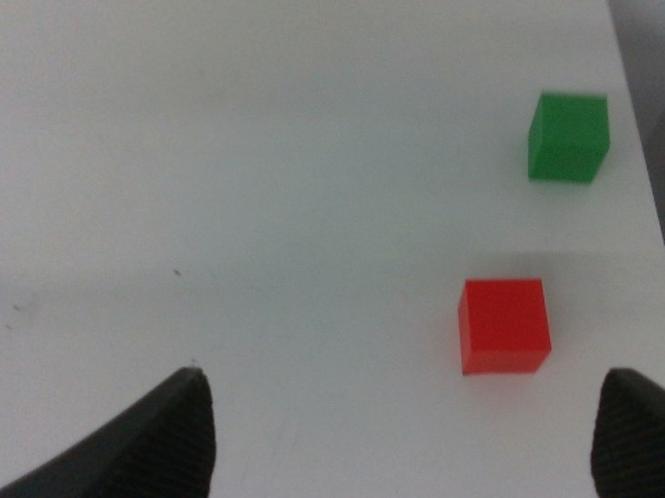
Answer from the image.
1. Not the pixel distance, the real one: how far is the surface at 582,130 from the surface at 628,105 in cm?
10.9cm
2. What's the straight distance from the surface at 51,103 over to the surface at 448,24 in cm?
36.6cm
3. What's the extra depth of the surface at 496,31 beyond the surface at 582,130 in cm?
12.8cm
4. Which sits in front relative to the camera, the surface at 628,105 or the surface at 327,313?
the surface at 327,313
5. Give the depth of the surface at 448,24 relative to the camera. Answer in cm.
58.7cm
